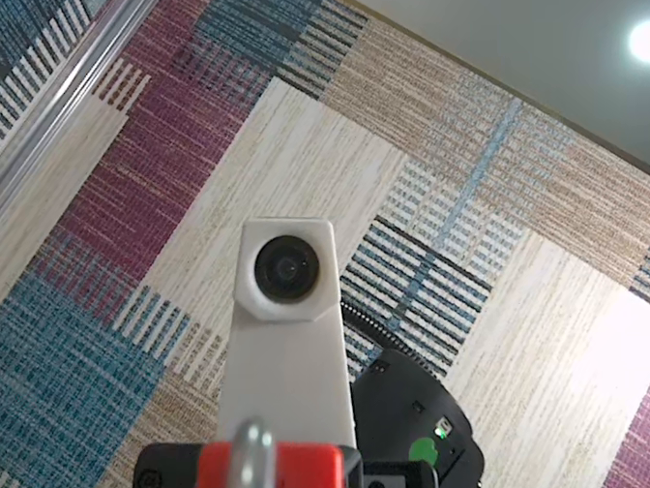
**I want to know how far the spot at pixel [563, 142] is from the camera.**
Depth: 84.0 centimetres.

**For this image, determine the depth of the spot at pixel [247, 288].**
The spot at pixel [247, 288] sits about 22.4 centimetres away.

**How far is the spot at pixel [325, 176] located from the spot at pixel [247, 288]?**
~60.0 centimetres

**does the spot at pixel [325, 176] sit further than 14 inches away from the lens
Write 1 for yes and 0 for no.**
1

